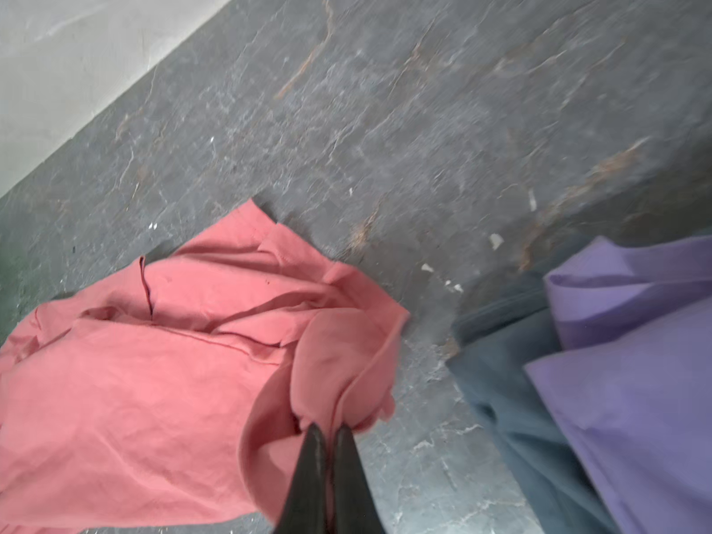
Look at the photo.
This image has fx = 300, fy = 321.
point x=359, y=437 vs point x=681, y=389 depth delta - 99 mm
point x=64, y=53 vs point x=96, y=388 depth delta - 89 mm
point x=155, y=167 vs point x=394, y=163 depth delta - 82 mm
